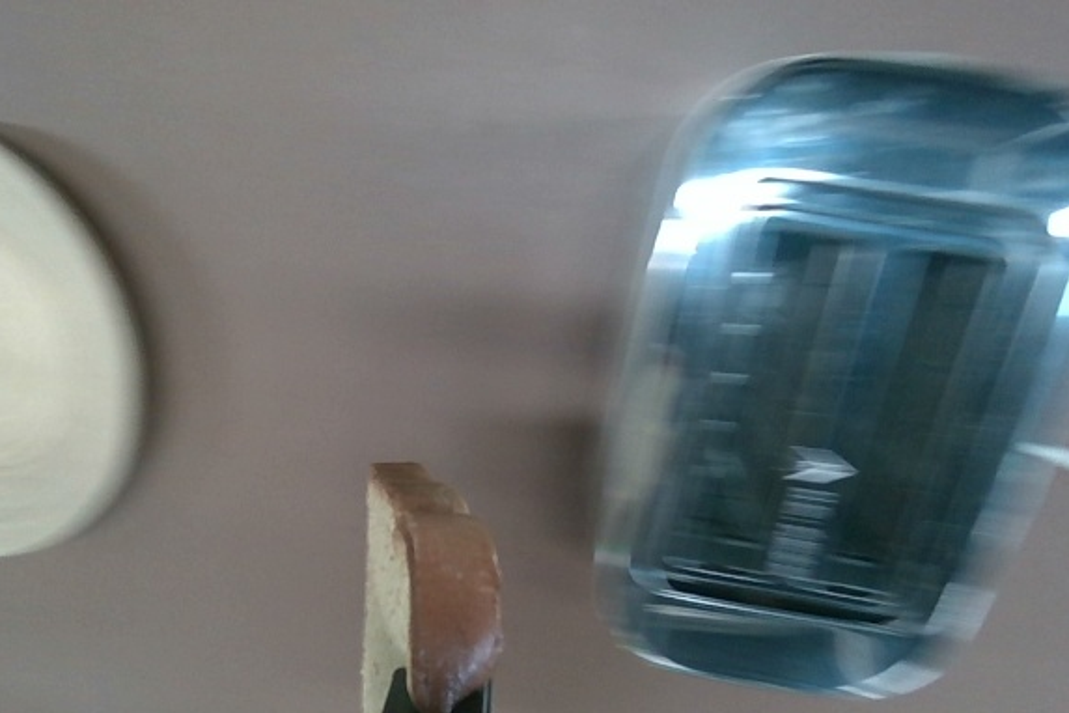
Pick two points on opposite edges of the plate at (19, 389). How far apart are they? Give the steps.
Actual size ≈ 27.5 cm
Opposite edges: (19, 157), (19, 553)
Size in pixels = 553 − 157 = 396 px
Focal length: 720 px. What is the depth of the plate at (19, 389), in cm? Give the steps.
Depth = focal length × actual size ÷ size in pixels = 720 × 27.5 ÷ 396 = 50.0 cm
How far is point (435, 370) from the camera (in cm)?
47.5
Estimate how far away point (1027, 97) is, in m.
0.237
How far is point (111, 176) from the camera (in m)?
0.463
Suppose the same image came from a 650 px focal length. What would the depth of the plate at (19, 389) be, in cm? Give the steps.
Depth = focal length × actual size ÷ size in pixels = 650 × 27.5 ÷ 396 = 45.1 cm
